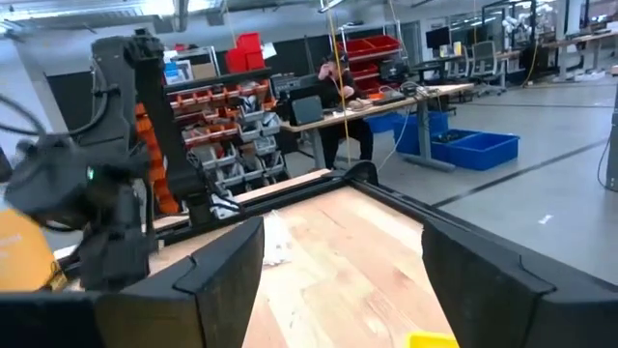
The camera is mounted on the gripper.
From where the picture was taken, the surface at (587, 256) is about 1.589 meters away.
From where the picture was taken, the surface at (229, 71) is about 2.338 meters away.
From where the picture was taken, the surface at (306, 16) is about 5.075 meters away.
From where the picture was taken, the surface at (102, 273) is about 0.306 meters away.
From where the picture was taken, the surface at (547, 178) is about 2.507 meters away.
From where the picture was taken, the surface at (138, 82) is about 0.544 meters away.
